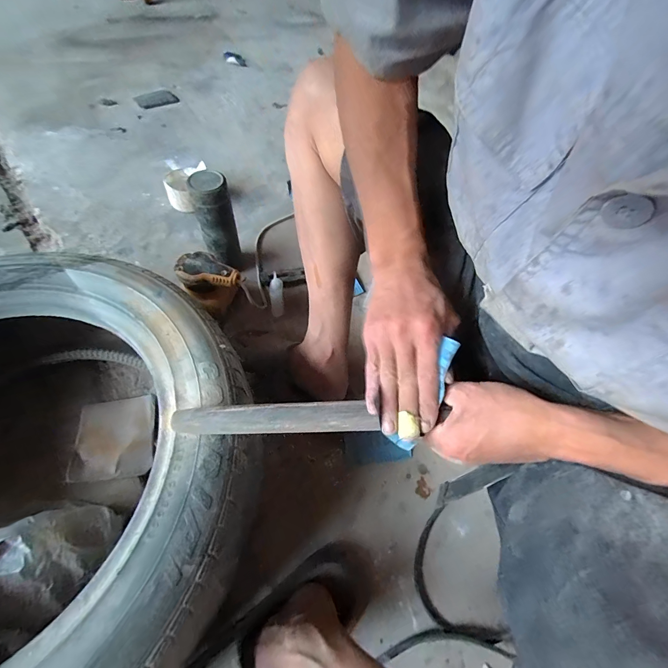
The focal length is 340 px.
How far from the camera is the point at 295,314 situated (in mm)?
706

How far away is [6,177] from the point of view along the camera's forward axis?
2.838 ft

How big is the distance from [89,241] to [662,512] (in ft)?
3.214

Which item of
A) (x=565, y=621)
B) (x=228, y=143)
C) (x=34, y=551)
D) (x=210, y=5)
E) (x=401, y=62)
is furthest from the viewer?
(x=210, y=5)

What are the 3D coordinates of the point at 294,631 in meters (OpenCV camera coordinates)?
(-0.043, 0.328, 0.373)

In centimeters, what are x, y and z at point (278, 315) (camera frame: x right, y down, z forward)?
(-11.6, -3.8, 70.6)

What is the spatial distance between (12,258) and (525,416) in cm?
65.3

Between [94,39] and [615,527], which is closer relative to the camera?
[615,527]

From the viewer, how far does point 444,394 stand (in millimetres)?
309

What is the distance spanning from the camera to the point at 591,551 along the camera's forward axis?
0.214m

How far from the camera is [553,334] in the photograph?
8.04 inches

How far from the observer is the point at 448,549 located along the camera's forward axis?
51.9 cm

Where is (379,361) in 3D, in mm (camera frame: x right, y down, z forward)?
(44, 26, 327)

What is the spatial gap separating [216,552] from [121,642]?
0.089 m

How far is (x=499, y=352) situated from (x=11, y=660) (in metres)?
0.499

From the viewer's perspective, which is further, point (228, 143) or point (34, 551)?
point (228, 143)

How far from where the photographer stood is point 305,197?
449mm

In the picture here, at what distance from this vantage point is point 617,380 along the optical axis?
0.183 metres

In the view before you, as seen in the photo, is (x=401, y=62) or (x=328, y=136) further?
(x=328, y=136)

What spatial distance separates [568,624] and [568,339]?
0.543 ft

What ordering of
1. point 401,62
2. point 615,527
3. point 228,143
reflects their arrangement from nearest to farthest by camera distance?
point 615,527
point 401,62
point 228,143

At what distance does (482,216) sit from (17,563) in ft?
1.977

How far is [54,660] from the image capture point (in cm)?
27.0
